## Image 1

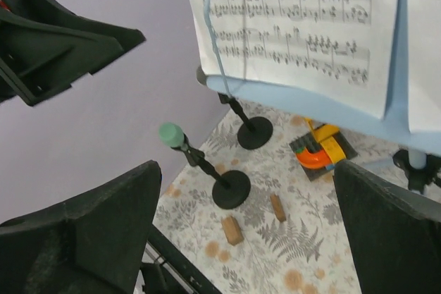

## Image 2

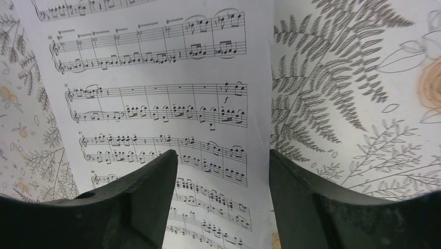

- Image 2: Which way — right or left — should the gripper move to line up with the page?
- left
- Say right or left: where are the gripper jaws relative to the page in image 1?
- left
